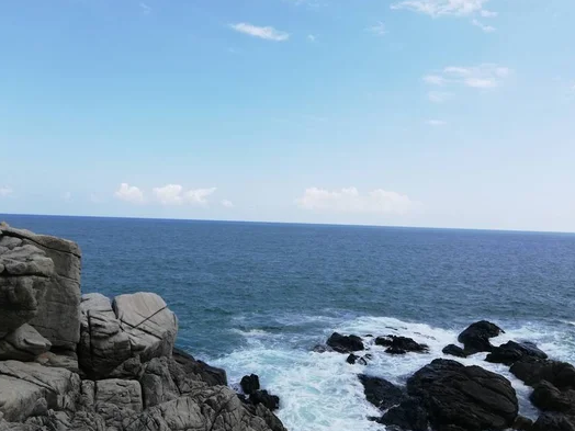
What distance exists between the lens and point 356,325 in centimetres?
5141

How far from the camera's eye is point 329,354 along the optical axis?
133 ft

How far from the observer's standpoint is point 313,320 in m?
52.3

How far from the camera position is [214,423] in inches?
762

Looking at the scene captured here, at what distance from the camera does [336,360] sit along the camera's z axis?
39.2m

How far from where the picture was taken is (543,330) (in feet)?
173

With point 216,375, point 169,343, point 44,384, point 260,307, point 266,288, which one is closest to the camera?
point 44,384

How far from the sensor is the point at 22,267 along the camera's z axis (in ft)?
63.1

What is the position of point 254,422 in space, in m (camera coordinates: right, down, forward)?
(-1.56, 9.69, 20.96)

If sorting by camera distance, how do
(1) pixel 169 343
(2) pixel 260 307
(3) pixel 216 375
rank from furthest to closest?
(2) pixel 260 307, (3) pixel 216 375, (1) pixel 169 343

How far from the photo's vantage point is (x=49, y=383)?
19.0 meters

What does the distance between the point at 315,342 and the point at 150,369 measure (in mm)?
23993

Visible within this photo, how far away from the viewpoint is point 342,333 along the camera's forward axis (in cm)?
4695

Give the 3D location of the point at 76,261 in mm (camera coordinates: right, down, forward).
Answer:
(-10677, 2351, 22571)

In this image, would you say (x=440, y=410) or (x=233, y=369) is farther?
(x=233, y=369)

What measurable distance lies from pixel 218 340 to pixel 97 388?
2336 centimetres

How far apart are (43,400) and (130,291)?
4539 cm

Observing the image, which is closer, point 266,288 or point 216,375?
point 216,375

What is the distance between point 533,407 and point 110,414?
92.7ft

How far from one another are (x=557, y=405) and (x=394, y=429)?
11.5m

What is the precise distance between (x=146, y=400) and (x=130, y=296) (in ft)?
23.4

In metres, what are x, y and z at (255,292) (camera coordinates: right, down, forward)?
(-4.84, 11.53, 66.90)

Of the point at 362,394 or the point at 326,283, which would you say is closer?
the point at 362,394
